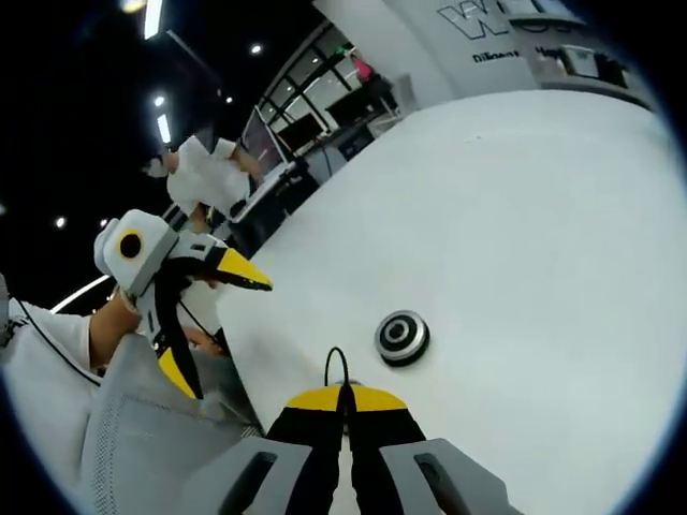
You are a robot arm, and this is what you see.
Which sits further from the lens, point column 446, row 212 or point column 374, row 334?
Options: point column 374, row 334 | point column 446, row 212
point column 446, row 212
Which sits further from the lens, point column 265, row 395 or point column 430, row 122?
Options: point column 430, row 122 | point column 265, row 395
point column 430, row 122
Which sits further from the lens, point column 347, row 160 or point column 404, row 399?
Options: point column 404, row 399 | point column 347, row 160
point column 347, row 160
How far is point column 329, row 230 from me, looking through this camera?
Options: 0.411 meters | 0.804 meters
0.411 meters
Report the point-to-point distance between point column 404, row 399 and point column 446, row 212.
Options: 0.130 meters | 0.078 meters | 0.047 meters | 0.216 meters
0.216 meters
